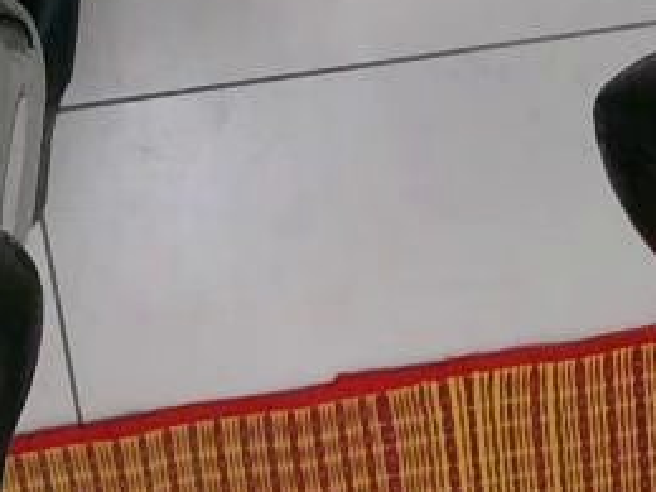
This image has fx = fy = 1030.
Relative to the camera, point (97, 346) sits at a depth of 26.3 inches.
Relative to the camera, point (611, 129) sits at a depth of 4.2 inches.
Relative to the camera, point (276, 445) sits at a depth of 28.4 inches.
